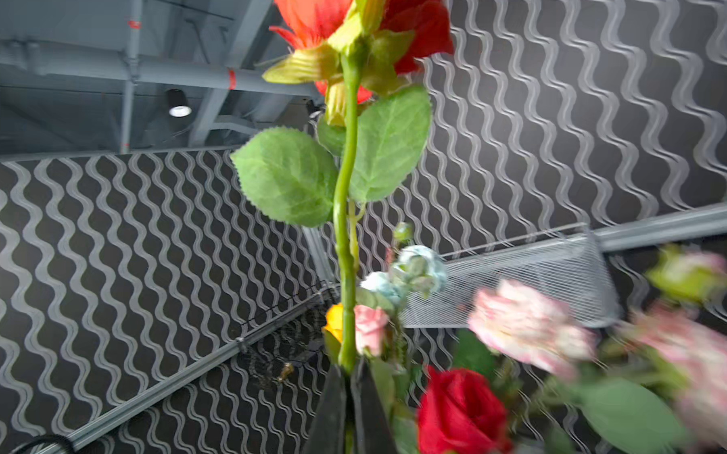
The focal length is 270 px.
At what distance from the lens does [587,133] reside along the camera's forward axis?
1.538 ft

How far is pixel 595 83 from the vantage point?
0.449 meters

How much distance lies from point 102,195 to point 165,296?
0.895 feet

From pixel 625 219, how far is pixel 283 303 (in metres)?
0.852

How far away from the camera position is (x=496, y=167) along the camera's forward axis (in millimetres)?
572

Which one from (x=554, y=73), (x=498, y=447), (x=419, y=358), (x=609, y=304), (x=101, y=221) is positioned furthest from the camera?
(x=419, y=358)

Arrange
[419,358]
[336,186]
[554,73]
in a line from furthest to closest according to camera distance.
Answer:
1. [419,358]
2. [554,73]
3. [336,186]

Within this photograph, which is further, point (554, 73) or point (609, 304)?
point (554, 73)

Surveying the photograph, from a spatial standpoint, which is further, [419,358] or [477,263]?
[419,358]

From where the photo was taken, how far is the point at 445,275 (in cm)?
37.2

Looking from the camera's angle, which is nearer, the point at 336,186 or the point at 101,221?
the point at 336,186

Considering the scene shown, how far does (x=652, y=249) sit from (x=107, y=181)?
1.108 meters

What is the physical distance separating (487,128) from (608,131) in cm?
18.7

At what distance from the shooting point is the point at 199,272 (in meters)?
0.736

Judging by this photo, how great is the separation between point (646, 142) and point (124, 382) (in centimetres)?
107.5

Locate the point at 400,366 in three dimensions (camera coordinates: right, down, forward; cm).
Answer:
(4.7, 16.6, 34.9)

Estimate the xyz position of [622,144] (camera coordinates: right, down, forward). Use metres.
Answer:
(0.407, -0.121, 0.446)

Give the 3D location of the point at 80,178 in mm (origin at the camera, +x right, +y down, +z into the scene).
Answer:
(-667, -107, 606)

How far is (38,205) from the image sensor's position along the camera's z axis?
54.9 centimetres

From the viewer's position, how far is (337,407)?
0.065 m

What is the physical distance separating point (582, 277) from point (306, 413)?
0.827 meters

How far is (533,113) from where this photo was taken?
510 millimetres

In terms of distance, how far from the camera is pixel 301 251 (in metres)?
0.991
